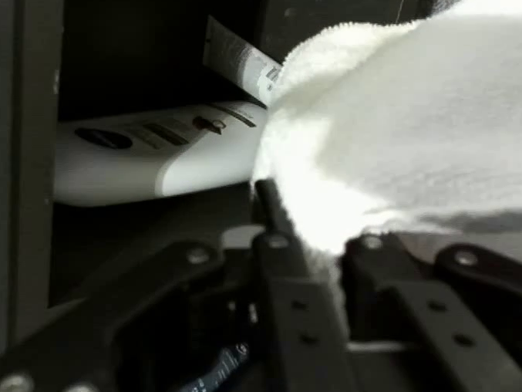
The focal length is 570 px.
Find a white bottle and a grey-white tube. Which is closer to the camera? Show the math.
White bottle: pixel (162, 153), depth ≈ 36.8 cm
Grey-white tube: pixel (241, 61), depth ≈ 44.4 cm
Depths: 36.8 < 44.4
Answer: white bottle
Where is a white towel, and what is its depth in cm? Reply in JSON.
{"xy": [485, 124], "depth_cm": 14.2}
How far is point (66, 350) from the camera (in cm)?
9.2
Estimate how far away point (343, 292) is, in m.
0.14
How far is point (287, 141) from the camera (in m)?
0.16
